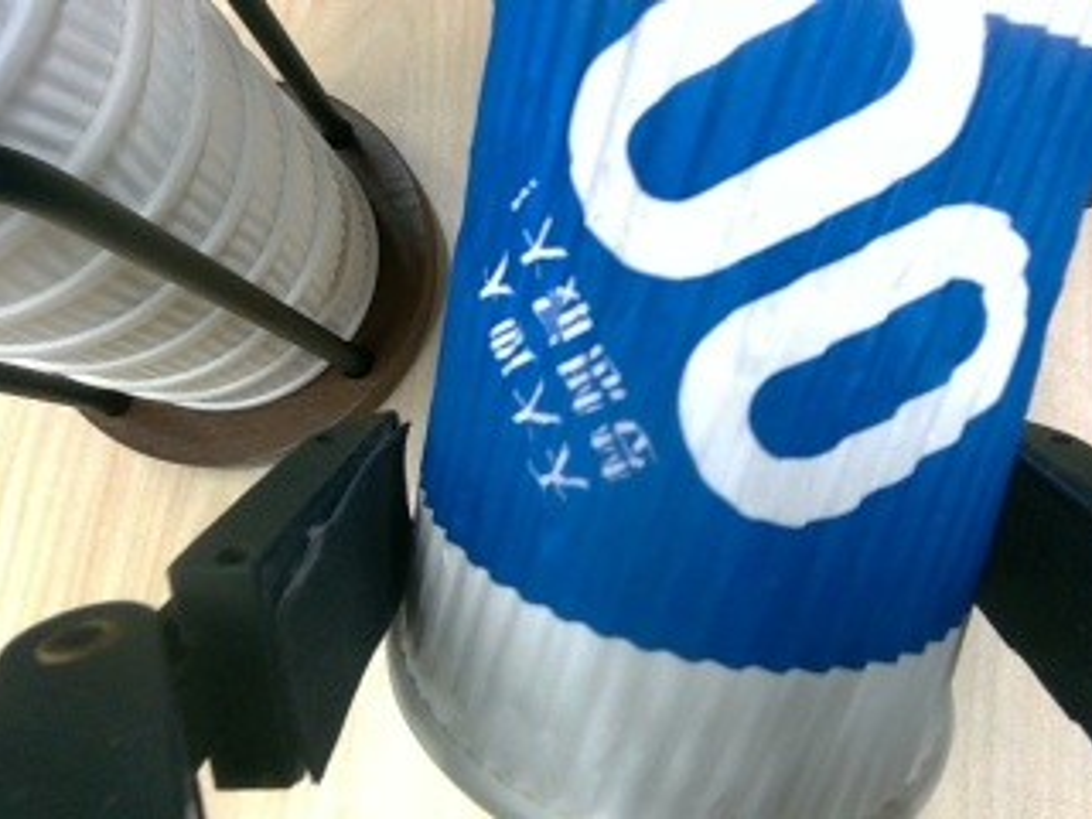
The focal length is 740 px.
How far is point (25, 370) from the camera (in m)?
0.161
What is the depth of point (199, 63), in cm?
11.8
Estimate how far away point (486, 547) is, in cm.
6.4
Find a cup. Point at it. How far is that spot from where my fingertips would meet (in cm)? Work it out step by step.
Where the fingertips would meet: pixel (675, 458), depth: about 11.4 cm
Cup: pixel (742, 342), depth: about 5.4 cm
Forward = object depth - fingertip depth = 5.4 - 11.4 = -6.0 cm
Right of the fingertips: about 0.0 cm
Down from the fingertips: about -1.2 cm
Straight-line distance = sqrt(forward^2 + right^2 + down^2) = sqrt((-6.0)^2 + 0.0^2 + (-1.2)^2) = 6.1 cm
